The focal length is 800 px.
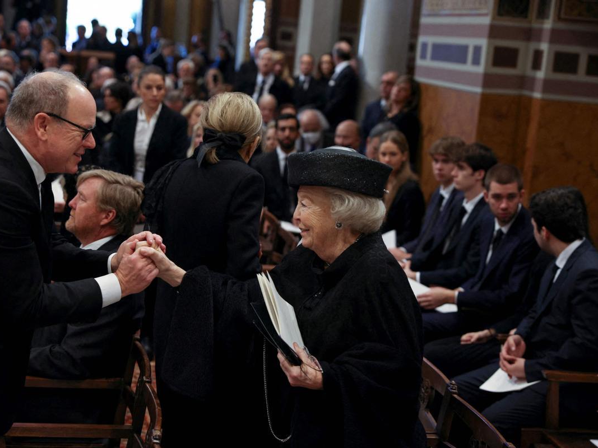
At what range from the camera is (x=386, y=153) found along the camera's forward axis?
587 cm

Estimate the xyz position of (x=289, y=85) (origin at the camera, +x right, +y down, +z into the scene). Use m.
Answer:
(-0.12, -1.76, 10.19)

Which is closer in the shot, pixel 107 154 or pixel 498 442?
pixel 498 442

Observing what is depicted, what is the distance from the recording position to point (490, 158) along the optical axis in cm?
508

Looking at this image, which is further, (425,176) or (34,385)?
(425,176)

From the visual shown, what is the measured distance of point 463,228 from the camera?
5.10 metres

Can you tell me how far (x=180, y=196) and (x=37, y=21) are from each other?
1724cm

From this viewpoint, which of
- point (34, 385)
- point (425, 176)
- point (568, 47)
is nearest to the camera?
point (34, 385)

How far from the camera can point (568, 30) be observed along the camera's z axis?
588 centimetres

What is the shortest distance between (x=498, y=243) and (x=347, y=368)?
2595mm

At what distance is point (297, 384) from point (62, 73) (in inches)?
45.7

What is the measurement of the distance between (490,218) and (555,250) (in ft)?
3.04

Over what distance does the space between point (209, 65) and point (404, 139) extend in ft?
32.6

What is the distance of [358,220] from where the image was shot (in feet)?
8.02

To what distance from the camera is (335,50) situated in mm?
9487

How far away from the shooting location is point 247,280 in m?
3.05

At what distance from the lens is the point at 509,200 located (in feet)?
14.7

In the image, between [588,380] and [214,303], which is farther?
[588,380]

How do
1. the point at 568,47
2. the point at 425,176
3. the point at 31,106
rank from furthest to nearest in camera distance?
1. the point at 425,176
2. the point at 568,47
3. the point at 31,106

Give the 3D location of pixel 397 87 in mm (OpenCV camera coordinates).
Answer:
(915, -1272, 7439)

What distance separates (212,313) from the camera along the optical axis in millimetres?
2651

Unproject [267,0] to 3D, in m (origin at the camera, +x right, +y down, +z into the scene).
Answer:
(-0.62, -4.39, 15.72)

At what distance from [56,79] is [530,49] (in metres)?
4.64
